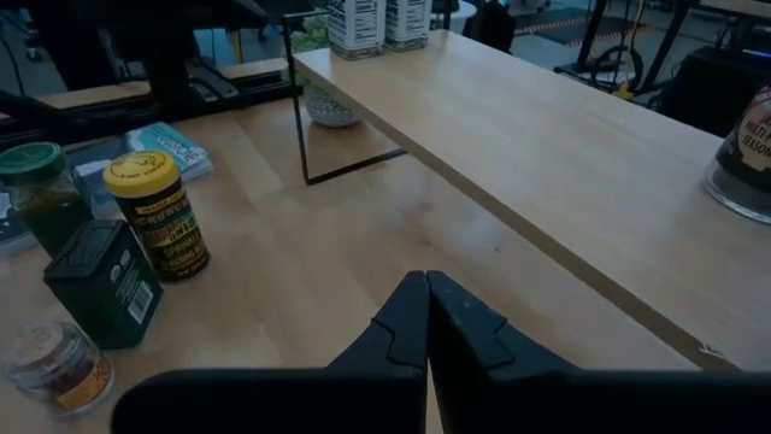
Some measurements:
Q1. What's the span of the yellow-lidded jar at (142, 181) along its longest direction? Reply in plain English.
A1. Around 4.4 inches long.

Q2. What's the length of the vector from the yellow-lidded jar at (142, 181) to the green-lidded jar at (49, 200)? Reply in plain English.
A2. 3.5 inches

